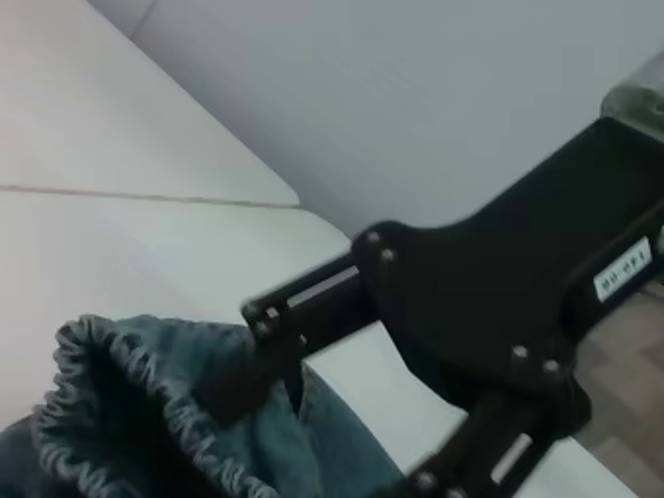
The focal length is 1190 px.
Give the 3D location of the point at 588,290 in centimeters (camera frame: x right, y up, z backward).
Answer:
(6.5, -1.0, -29.8)

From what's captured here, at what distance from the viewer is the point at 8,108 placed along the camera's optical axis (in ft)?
2.436

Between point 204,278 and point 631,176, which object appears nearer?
point 631,176

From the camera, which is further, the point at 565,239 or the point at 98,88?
the point at 98,88

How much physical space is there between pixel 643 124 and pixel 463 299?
0.081 m

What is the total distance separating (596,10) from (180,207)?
1.175 ft

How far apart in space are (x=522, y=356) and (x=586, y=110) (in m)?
0.657

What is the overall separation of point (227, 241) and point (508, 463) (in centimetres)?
51.3

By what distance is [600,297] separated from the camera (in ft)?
0.992

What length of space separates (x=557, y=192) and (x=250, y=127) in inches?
28.34

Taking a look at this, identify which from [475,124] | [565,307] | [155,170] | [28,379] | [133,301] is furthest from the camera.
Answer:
[475,124]

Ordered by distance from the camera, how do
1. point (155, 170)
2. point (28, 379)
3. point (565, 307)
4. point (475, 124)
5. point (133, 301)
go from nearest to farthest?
1. point (565, 307)
2. point (28, 379)
3. point (133, 301)
4. point (155, 170)
5. point (475, 124)

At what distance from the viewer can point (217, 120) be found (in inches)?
40.62

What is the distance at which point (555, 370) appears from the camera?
0.279m

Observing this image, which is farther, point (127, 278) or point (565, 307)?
point (127, 278)

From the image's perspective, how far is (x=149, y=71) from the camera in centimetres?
99.8

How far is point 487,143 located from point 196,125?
229mm

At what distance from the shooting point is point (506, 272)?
0.981 ft

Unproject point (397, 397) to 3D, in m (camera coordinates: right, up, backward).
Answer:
(0.040, -0.091, -0.726)

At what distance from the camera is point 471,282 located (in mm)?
299

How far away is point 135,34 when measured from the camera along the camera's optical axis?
1.066 meters

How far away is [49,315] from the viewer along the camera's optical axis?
558 mm

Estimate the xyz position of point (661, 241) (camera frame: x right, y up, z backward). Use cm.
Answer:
(8.7, 0.2, -31.1)
